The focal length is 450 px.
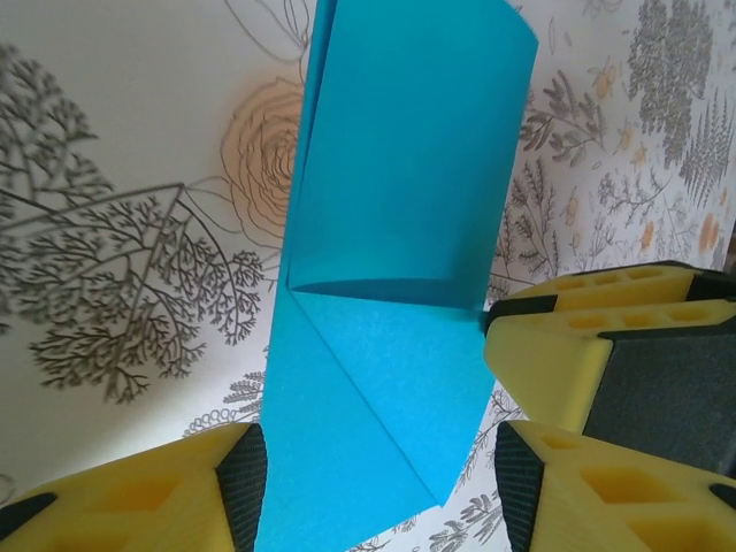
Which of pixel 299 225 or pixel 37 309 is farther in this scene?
pixel 299 225

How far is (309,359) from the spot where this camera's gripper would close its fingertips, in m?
0.04

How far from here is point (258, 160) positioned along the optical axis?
105 millimetres

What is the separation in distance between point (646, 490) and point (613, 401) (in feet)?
0.15

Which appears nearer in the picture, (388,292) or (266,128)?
(266,128)

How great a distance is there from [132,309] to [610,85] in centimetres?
23.8

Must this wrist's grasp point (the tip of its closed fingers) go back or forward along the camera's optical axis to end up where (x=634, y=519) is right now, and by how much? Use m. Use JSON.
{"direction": "back", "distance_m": 0.037}

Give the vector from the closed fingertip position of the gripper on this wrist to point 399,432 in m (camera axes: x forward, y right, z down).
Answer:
(0.068, 0.008, 0.022)

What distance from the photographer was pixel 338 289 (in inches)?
5.08

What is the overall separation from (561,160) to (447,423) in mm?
129

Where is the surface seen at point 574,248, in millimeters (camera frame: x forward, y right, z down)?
(234, 106, -15)

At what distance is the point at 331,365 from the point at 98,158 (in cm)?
8.0

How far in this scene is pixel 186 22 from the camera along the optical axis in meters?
0.09

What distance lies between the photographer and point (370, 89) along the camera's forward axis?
0.12 m

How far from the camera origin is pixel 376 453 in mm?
156

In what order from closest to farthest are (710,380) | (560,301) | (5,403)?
1. (5,403)
2. (710,380)
3. (560,301)

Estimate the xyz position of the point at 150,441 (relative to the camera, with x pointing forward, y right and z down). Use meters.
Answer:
(0.101, -0.051, 0.037)

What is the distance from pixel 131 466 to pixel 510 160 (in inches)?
6.21

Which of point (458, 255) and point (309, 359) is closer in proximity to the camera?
point (309, 359)

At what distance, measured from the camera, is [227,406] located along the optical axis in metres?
0.11

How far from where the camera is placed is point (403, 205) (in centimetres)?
13.9

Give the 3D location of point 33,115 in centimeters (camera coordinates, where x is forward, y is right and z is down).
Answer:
(7.6, -5.8, -2.8)

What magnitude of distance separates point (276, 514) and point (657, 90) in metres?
0.30

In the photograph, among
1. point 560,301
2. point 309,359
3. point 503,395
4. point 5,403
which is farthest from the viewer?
point 503,395

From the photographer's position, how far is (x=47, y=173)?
0.258ft

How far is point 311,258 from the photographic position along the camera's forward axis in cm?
12.0

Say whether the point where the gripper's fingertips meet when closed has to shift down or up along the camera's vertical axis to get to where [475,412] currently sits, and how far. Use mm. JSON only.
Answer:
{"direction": "down", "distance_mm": 25}
